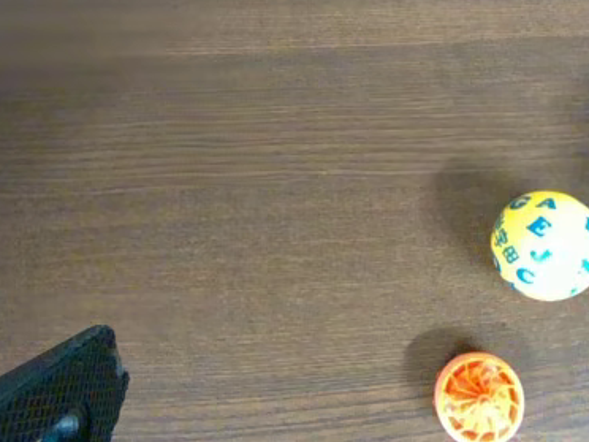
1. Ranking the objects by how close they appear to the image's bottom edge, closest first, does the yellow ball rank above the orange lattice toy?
no
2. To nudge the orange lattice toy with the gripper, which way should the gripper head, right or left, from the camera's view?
right
